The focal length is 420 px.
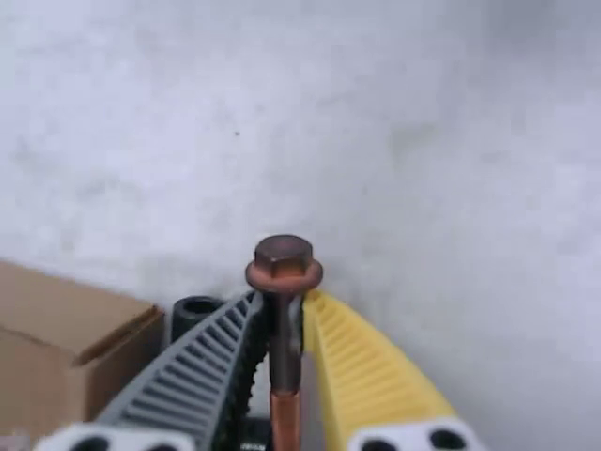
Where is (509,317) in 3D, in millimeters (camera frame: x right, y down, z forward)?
(66, 29, 135)

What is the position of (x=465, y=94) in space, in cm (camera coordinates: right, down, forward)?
(5.0, -4.0, 12.8)

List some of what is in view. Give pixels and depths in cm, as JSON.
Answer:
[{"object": "copper bolt", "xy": [284, 265], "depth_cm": 11.2}]

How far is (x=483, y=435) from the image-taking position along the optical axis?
0.142 m

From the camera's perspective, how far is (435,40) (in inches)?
5.02

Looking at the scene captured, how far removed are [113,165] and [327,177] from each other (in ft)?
0.264

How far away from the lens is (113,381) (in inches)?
5.20

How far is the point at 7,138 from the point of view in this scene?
16.4 centimetres

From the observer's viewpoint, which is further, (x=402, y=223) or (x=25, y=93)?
(x=25, y=93)

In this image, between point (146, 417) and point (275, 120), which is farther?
point (275, 120)

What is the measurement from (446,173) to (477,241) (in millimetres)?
23

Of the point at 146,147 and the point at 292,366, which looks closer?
the point at 292,366

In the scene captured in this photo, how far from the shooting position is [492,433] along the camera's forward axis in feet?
0.464

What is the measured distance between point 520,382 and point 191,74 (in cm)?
14.9

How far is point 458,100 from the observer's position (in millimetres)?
129

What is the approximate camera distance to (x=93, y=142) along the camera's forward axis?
15.8cm

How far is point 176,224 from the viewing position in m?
0.155

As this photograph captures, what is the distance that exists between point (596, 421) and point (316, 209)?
11.1 cm
